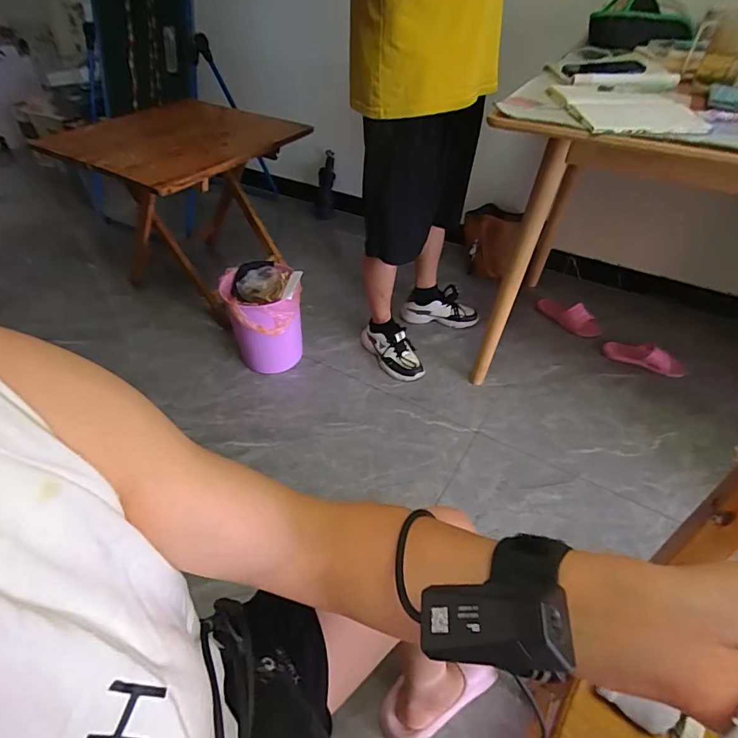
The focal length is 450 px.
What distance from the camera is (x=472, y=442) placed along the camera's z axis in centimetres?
117.6

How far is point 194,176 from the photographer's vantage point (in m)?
1.105

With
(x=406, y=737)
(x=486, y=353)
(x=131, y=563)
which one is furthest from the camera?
(x=486, y=353)

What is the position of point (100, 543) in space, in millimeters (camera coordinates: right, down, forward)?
(-122, 79, 205)

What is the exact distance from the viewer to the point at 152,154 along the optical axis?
120.9 cm

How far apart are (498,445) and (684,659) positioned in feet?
3.317

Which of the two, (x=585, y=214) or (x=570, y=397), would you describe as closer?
(x=570, y=397)

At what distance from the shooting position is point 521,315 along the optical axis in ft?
5.209

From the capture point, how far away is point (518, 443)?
3.889 feet

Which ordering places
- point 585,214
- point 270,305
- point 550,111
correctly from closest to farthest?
point 550,111, point 270,305, point 585,214

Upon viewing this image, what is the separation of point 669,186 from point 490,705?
1.378 metres

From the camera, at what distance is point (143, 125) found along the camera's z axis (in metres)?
1.337

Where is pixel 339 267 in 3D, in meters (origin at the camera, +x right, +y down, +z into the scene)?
(-0.114, -0.398, 1.762)

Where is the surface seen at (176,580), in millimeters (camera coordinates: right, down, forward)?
(-116, 128, 271)

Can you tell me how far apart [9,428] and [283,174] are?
2036mm

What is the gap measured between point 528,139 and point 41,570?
1504mm

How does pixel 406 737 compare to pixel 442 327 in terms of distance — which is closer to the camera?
pixel 406 737

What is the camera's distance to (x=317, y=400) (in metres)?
1.292

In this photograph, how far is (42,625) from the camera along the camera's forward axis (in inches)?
6.77

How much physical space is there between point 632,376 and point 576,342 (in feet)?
0.645

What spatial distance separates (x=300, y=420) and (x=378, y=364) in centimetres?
30.1

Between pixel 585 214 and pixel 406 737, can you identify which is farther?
pixel 585 214

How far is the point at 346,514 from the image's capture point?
32.1 cm
